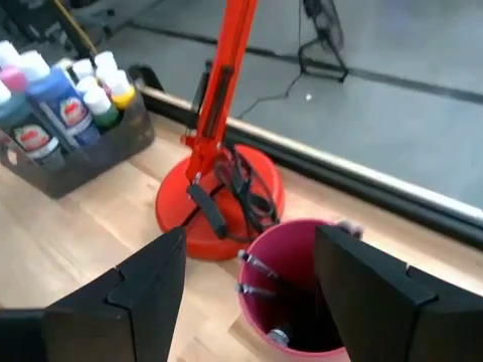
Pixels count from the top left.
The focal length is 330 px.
the dark red cup at pixel (300, 301) relative to gripper (cm; use signs: + is left and up and forward)	-4.1, -10.0, 8.5
the grey bin at pixel (88, 160) offset from the gripper tips along pointing direction (cm)	32.8
the grey bin at pixel (88, 160) side-to-side offset relative to the gripper (cm; use signs: + is left)	19.7
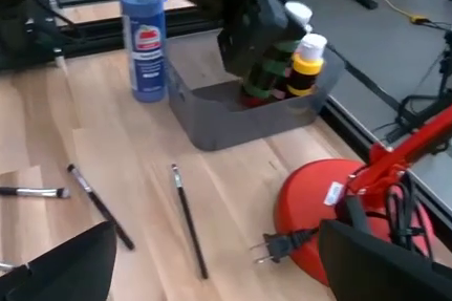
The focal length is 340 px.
the brushes at pixel (190, 221) offset from the gripper tips along pointing direction (cm)	20.9
the grey bin at pixel (253, 113) side-to-side offset relative to the gripper (cm; positive means left)	-6.0
